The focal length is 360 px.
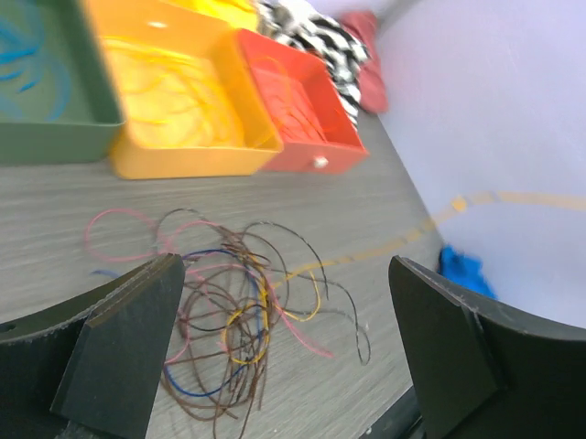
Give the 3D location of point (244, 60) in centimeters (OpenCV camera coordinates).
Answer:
(-6.5, -21.4, 47.6)

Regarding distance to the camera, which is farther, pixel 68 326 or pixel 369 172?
pixel 369 172

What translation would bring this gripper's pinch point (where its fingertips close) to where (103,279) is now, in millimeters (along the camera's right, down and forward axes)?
(-154, 29, 144)

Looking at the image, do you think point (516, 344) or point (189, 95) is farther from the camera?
point (189, 95)

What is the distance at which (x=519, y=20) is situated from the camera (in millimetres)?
656

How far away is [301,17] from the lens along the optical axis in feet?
2.094

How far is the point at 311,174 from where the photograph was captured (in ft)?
1.802

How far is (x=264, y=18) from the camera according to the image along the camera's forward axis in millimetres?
648

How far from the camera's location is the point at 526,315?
85 millimetres

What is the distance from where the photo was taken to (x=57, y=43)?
362 mm

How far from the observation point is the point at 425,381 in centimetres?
11.1

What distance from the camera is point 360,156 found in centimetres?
55.9

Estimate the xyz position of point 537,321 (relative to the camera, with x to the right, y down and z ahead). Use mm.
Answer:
(54, 22, 79)

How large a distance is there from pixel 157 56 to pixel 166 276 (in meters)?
0.410

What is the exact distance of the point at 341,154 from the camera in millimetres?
524

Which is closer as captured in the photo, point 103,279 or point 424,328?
point 424,328

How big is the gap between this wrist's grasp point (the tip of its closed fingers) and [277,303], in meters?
0.259

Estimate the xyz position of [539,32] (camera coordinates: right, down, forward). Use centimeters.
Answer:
(44.1, -33.9, 63.8)

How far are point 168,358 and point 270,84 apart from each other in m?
0.446

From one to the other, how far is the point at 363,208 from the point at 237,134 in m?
0.245

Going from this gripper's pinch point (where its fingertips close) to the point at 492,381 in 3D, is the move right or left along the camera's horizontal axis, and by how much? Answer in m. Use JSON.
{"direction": "right", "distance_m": 0.045}

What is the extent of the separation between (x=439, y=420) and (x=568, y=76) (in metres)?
0.742

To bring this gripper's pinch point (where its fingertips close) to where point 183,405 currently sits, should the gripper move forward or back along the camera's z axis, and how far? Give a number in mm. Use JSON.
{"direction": "forward", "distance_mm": 141}

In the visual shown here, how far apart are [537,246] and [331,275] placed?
1.495 feet

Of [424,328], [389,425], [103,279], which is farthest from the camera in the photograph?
[389,425]

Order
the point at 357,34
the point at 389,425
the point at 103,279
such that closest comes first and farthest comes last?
the point at 103,279 < the point at 389,425 < the point at 357,34

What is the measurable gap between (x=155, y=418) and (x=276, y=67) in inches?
20.39
